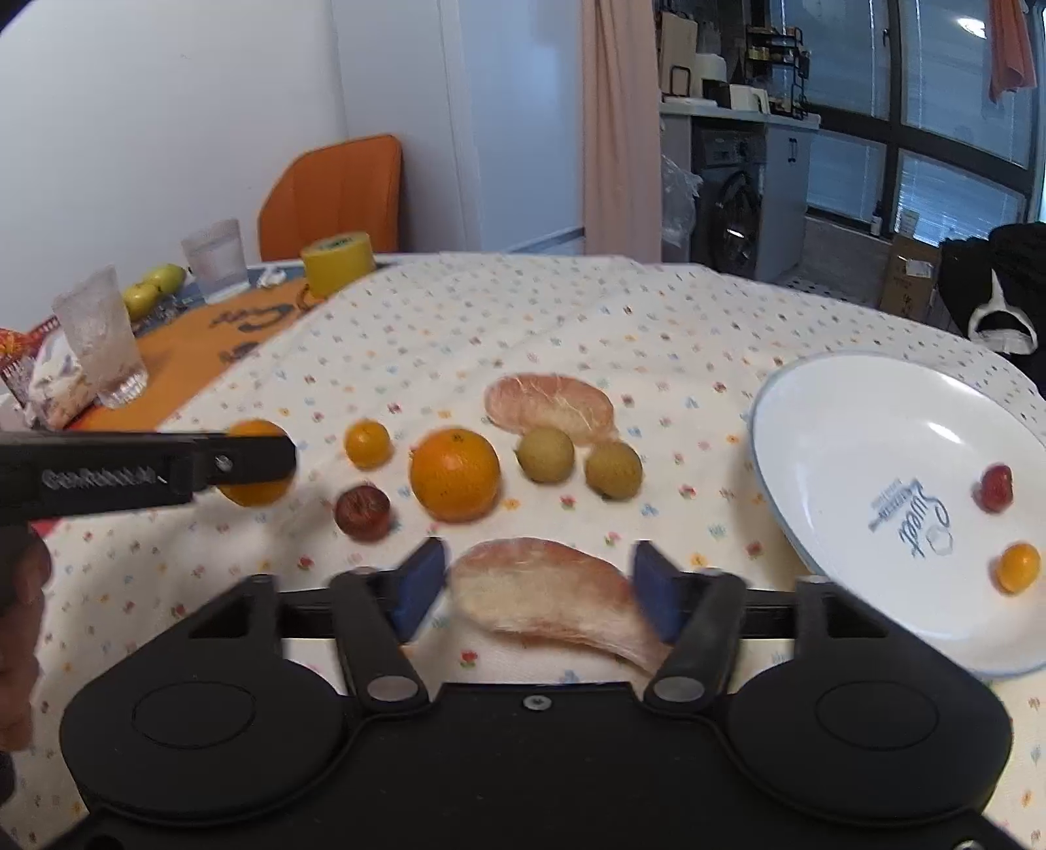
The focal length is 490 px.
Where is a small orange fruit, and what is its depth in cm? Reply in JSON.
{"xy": [455, 470], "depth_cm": 20.5}
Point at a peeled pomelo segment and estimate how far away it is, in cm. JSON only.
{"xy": [521, 403], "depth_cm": 26.5}
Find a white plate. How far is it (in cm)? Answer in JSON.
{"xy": [873, 452], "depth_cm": 22.0}
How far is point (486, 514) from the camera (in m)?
0.221
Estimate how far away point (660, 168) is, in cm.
111.2
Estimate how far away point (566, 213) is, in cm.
109.2
